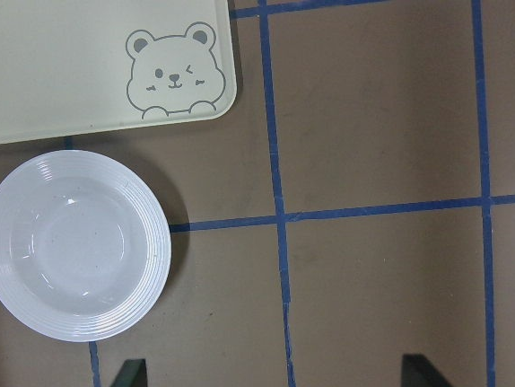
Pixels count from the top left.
Say whether the arm needs to shift left or right to align with the plate at (75, 240).
left
Measured only along the gripper's pointing direction, how far away from the fingertips is the plate at (75, 240)? No need to be exact. Don't use digits.
thirty-five centimetres
